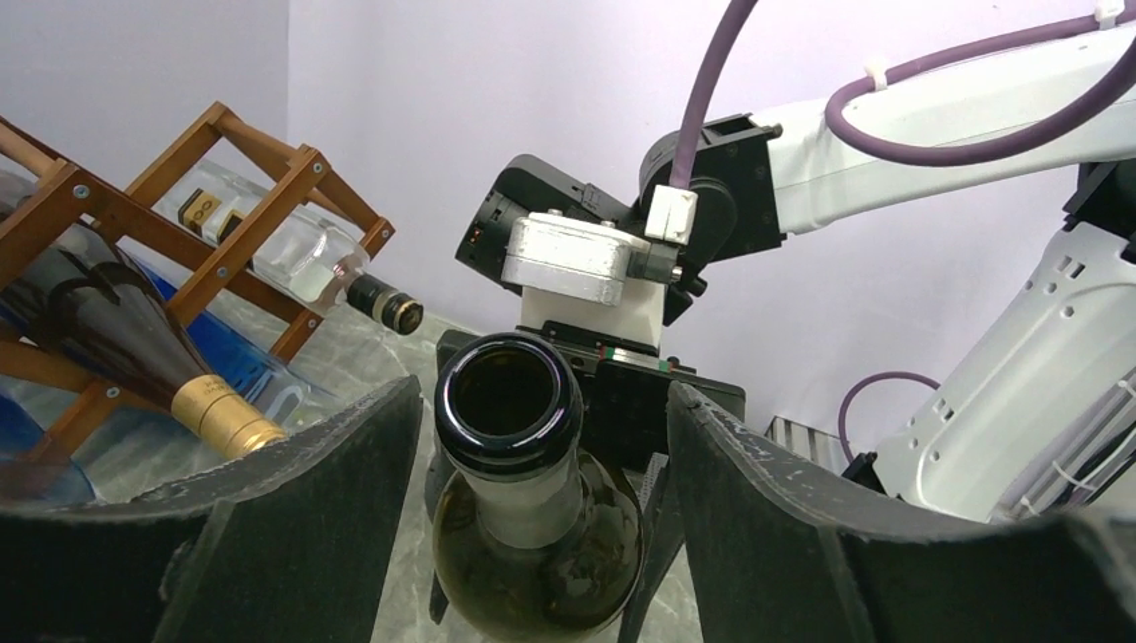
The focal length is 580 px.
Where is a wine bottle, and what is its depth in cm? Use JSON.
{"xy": [537, 523], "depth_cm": 14.4}
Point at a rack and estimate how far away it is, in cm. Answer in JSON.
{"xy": [73, 194], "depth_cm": 31.3}
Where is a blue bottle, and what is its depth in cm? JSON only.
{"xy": [44, 481], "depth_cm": 31.9}
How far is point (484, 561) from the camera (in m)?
0.184
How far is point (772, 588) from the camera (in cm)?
7.3
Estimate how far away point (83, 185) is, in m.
0.316
